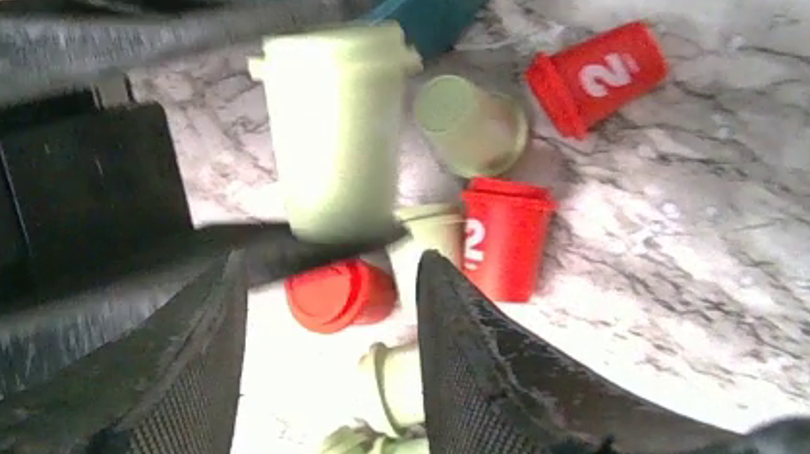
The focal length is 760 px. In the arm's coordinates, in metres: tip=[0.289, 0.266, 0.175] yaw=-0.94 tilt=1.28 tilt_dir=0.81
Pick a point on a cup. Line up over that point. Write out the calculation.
Cup: pixel (584, 84)
Spot straight below the gripper: (557, 364)
Error right in the image: about 0.029 m
Error up in the image: about 0.090 m
Image right, in the arm's axes = (cos(yaw), sin(yaw)) = (cos(-0.94), sin(-0.94)) = (0.590, -0.808)
Image up, in the arm's axes = (-sin(yaw), cos(yaw)) = (0.808, 0.590)
Move = error right * image right + error up * image up = 0.029 * (0.590, -0.808) + 0.090 * (0.808, 0.590) = (0.090, 0.030) m
New position = tip + move = (0.289, 0.266) + (0.090, 0.030) = (0.379, 0.296) m
Distance to move = sqrt(0.090^2 + 0.030^2) = 0.095 m
Already lined up (within 0.02 m)? 0.095 >= 0.02, so no
